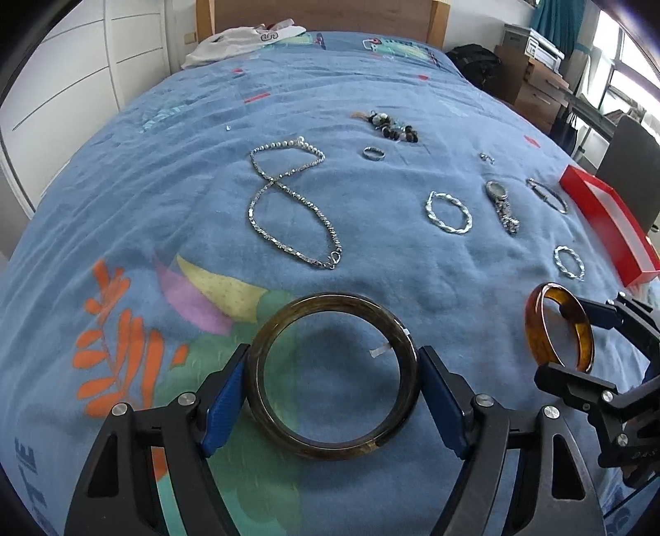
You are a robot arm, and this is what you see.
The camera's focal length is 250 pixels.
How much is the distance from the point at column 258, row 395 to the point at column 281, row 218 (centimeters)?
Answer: 11.1
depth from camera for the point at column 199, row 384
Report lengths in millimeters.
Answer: 105
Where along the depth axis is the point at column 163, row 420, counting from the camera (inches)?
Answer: 2.2
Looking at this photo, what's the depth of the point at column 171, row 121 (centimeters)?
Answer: 27.1
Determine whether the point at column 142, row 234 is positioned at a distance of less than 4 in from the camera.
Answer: no
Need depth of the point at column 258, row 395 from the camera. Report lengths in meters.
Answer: 0.092
